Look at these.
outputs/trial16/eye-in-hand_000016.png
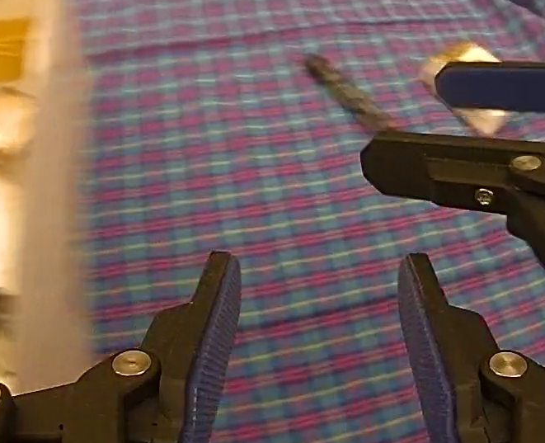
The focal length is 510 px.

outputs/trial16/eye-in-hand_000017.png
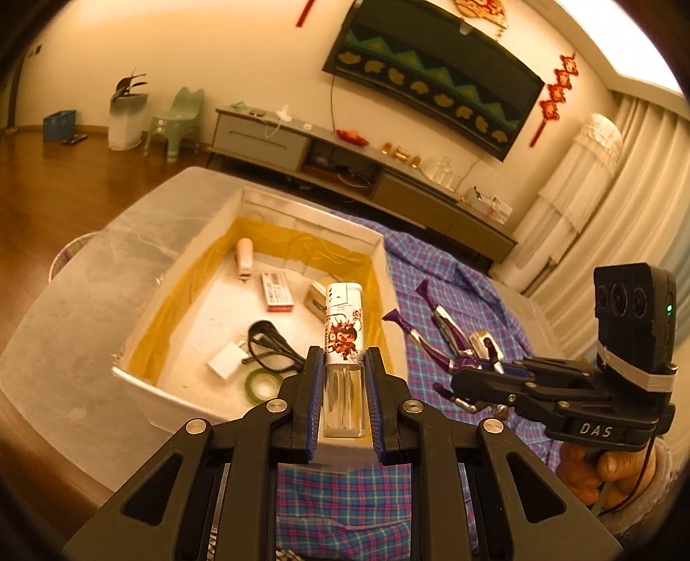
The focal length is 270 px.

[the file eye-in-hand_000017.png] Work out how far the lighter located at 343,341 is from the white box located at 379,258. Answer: 258 mm
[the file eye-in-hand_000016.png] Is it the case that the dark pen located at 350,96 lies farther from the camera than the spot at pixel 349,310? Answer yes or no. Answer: yes
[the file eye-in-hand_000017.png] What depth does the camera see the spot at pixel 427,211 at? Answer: 1602 mm
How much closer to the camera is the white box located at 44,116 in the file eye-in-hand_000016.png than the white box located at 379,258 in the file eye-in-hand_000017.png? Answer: 154 mm
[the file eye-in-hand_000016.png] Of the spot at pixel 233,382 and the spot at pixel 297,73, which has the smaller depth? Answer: the spot at pixel 233,382
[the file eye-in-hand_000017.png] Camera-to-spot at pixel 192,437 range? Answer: 60 mm
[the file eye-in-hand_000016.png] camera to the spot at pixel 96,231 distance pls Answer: 307 mm
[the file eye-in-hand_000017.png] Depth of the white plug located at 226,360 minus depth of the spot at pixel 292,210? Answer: -101 mm
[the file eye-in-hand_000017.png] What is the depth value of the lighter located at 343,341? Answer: 124 mm
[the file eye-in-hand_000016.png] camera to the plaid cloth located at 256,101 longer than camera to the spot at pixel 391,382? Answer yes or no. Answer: yes
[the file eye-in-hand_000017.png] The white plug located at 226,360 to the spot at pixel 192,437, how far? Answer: 222 mm
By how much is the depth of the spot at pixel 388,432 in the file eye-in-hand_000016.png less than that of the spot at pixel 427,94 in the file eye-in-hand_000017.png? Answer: 1064 mm
